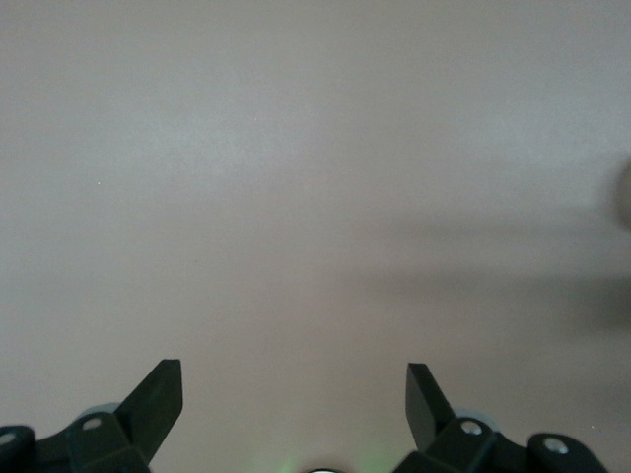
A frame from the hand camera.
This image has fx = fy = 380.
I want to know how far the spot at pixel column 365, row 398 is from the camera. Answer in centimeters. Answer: Approx. 67.2 centimeters.
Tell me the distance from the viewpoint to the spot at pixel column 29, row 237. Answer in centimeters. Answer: Approx. 64.7 centimeters.
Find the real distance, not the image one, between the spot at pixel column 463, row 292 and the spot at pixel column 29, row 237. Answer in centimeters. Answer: Approx. 74.5 centimeters.
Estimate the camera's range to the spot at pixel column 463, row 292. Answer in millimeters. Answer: Approx. 640 millimeters.
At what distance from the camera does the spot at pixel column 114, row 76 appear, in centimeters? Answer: Approx. 60.5 centimeters.
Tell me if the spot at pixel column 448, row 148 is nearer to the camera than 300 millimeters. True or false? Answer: False.
